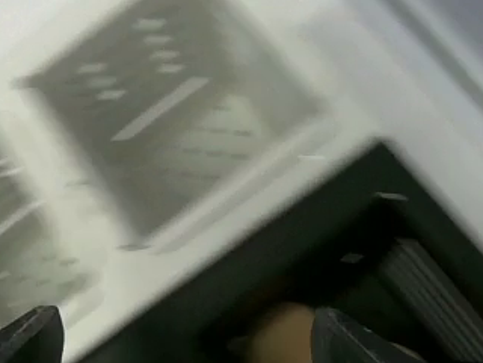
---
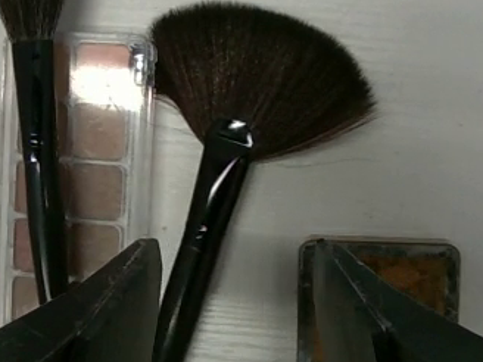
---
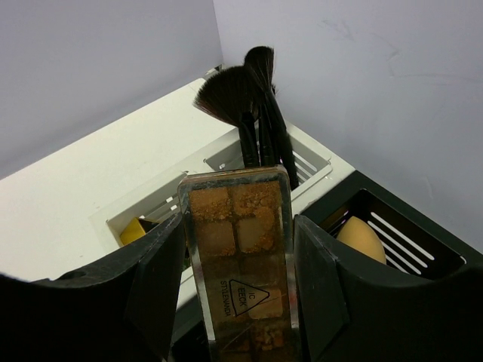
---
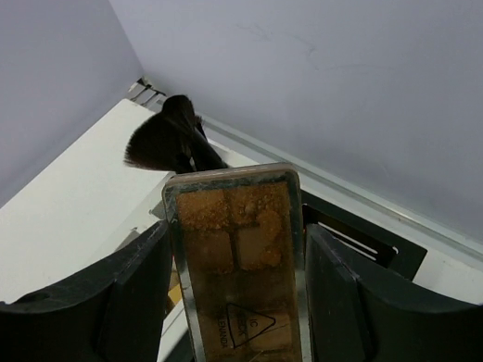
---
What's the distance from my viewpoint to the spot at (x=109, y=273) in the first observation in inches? 7.2 inches.
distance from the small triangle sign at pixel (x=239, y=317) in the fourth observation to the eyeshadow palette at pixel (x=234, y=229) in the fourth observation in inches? 1.5 inches.
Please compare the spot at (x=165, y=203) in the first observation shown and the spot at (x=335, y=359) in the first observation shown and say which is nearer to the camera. The spot at (x=335, y=359) in the first observation shown.
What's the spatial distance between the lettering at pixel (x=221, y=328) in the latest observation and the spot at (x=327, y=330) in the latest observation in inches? 2.2 inches.
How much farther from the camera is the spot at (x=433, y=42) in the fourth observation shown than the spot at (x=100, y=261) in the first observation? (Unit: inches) 4.1 inches.
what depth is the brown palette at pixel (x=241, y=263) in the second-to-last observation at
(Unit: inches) 5.4 inches.
